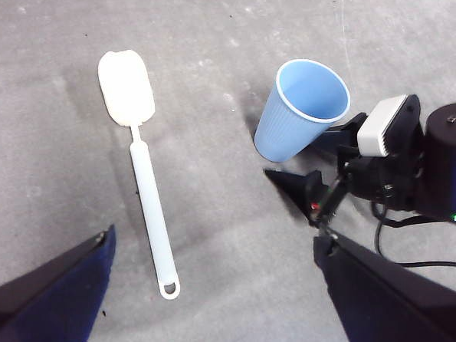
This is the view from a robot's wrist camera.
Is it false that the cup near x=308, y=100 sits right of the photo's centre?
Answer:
No.
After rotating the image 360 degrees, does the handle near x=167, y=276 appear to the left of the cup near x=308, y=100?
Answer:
Yes.
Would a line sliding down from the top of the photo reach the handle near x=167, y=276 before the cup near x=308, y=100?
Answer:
No.
